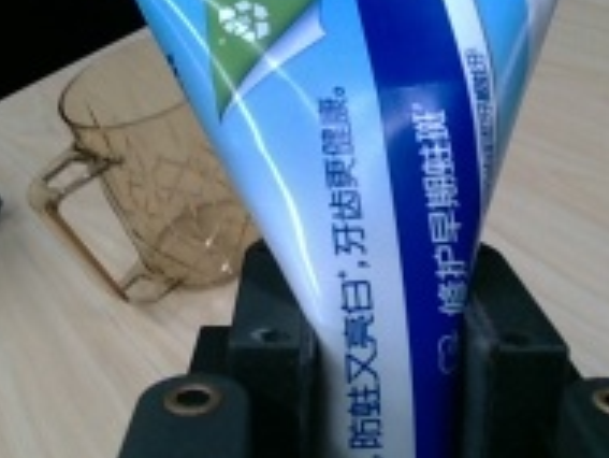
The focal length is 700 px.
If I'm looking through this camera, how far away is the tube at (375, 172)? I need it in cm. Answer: 8.1 centimetres.
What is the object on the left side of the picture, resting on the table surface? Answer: It is a transparent amber-coloured mug with a handle.
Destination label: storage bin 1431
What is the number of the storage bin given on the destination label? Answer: Storage bin 1431.
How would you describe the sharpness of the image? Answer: Somewhat soft and low in resolution.
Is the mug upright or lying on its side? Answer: Upright.
